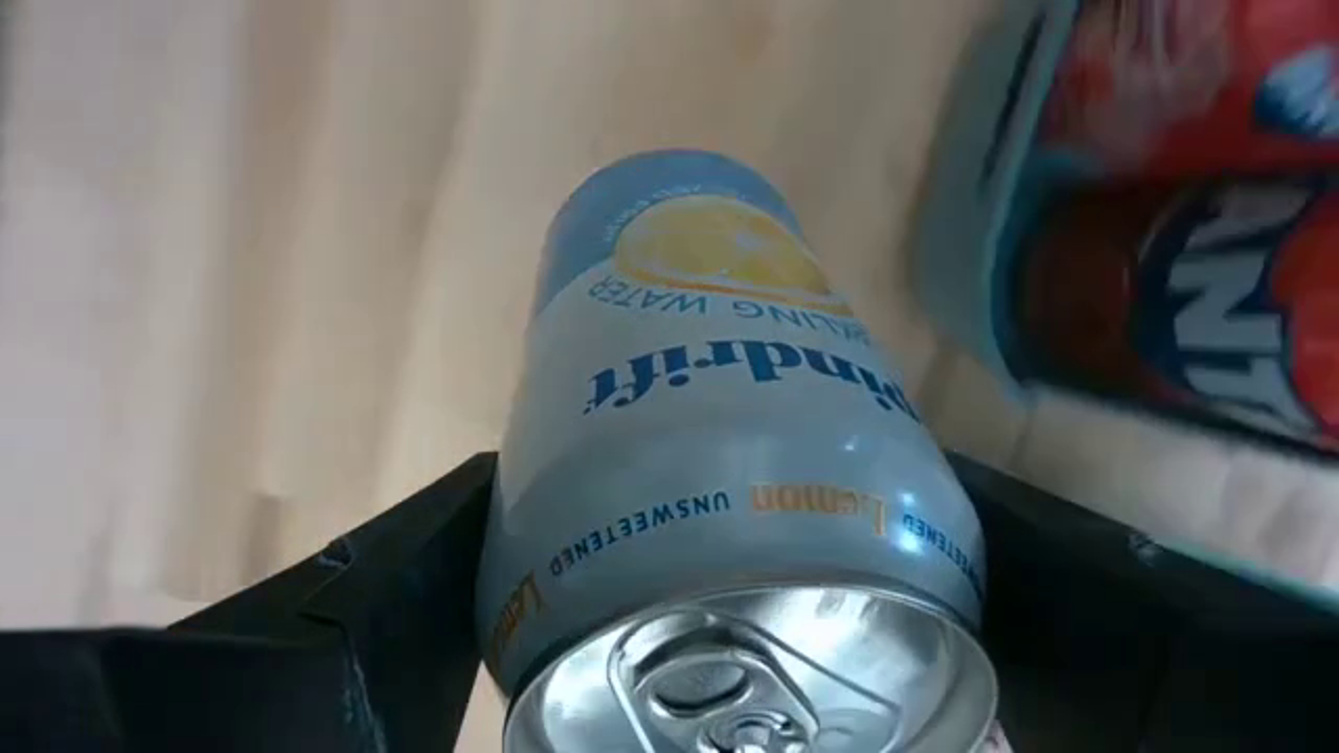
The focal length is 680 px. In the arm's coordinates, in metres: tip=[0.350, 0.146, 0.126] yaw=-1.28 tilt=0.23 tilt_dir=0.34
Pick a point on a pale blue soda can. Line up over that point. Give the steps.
Pale blue soda can: at (722, 450)
Going straight down, the gripper lands at: (733, 489)
Offset right in the picture ≈ -0.004 m
Offset up in the picture ≈ 0.014 m
Picture right, in the arm's axes = (cos(yaw), sin(yaw)) = (cos(-1.28), sin(-1.28)) = (0.287, -0.958)
Picture up, in the arm's axes = (-sin(yaw), cos(yaw)) = (0.958, 0.287)
Move = offset right * picture right + offset up * picture up = -0.004 * (0.287, -0.958) + 0.014 * (0.958, 0.287) = (0.012, 0.008) m
New position = tip + move = (0.350, 0.146) + (0.012, 0.008) = (0.362, 0.154) m
Distance to move = sqrt(0.012^2 + 0.008^2) = 0.014 m
Lined up before moving (within 0.02 m)? 0.014 < 0.02, so yes
